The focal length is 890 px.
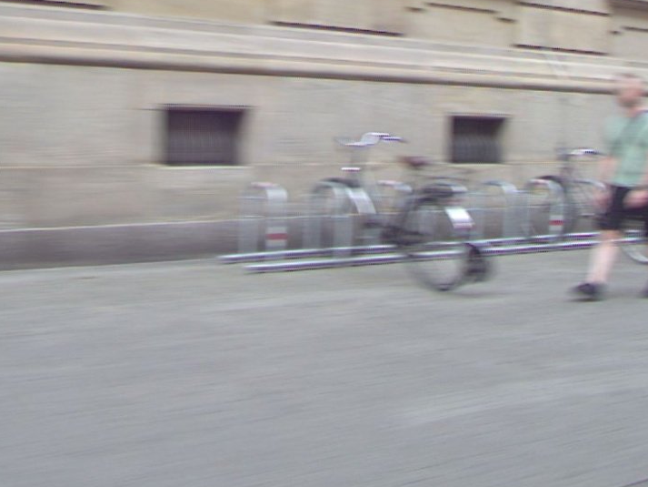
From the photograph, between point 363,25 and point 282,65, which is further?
point 363,25

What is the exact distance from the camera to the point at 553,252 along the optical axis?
8.85 metres

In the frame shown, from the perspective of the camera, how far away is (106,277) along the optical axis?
21.8ft

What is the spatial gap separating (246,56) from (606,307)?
3491mm

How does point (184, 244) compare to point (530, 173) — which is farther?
point (530, 173)

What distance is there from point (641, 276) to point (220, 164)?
360cm

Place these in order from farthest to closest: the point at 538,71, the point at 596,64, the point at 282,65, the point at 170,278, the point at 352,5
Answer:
the point at 596,64 → the point at 538,71 → the point at 352,5 → the point at 282,65 → the point at 170,278

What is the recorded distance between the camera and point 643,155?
7266 millimetres

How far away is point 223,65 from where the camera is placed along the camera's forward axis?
7.72 m

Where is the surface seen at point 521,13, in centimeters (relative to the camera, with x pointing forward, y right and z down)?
(1033, 224, -254)

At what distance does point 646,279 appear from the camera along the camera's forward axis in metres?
7.58

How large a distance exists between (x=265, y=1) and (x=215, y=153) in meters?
1.47

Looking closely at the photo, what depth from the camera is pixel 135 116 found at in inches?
283

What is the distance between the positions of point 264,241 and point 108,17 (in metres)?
2.31

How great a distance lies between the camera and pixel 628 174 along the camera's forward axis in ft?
24.0

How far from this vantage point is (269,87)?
8020 mm

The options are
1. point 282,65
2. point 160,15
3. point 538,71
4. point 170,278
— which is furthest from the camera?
point 538,71

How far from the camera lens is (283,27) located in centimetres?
828

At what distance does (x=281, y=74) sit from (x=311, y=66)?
359 mm

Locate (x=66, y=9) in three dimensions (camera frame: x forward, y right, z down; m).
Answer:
(6.97, -2.10, -1.82)

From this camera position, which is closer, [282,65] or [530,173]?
[282,65]

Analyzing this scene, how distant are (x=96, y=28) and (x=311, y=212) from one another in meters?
2.50

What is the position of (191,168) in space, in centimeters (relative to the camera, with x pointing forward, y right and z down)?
(762, -115, -61)
